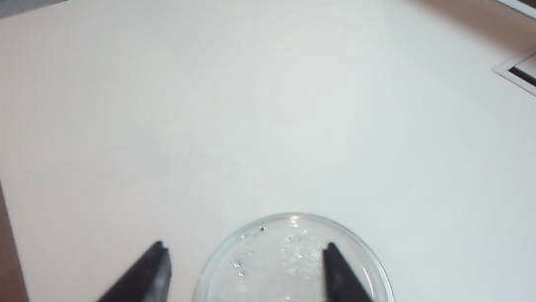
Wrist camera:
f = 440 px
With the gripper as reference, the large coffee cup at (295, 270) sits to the right.
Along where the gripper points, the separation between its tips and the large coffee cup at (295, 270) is 3.1 inches.
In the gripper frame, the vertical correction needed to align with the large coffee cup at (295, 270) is 4.3 inches down.
